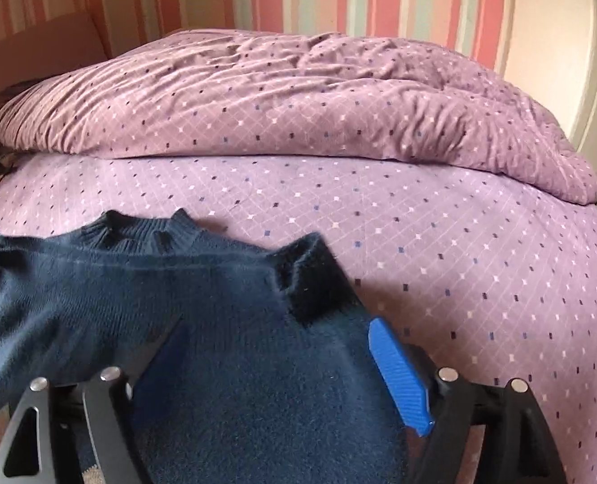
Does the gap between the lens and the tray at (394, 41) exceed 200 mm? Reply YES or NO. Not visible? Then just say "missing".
missing
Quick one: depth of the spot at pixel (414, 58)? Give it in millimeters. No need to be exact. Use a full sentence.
Measured from the camera, the spot at pixel (414, 58) is 479 mm away.
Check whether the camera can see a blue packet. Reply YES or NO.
NO
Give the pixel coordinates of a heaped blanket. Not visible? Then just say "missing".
(277, 96)
